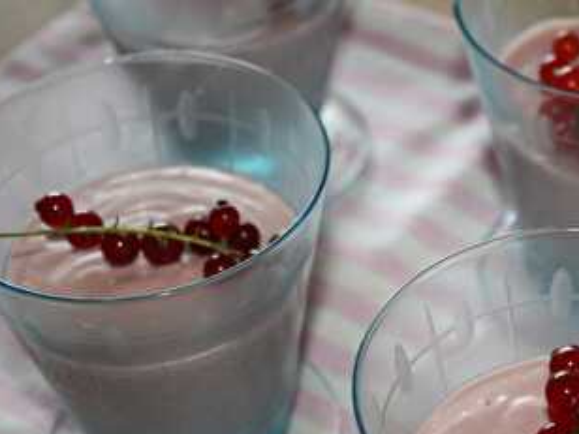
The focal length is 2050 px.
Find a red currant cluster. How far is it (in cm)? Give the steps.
Location: (155, 237)
Edge pixels: (40, 218), (260, 245)
Span in the image = sqrt((260 - 40)**2 + (245 - 218)**2) = 222 px
Physical span ~ 4.9 cm
Distance from the camera = focal length * physical span / span in the image = 2050 * 4.9 / 222 = 45.2 cm
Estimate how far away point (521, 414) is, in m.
0.427
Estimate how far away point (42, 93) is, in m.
0.483
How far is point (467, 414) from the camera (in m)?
0.430
